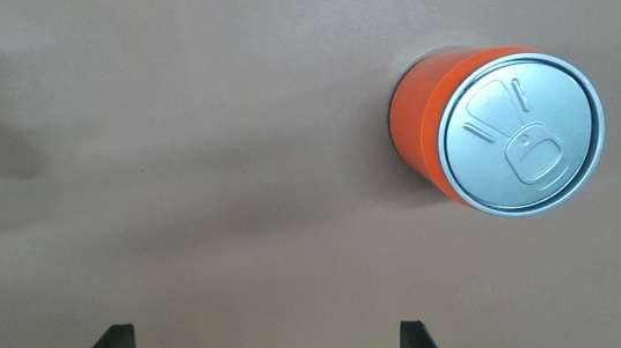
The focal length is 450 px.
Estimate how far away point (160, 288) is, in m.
0.699
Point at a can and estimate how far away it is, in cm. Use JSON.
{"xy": [499, 124], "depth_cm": 43.2}
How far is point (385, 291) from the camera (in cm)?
69.5
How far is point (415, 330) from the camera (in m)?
0.144
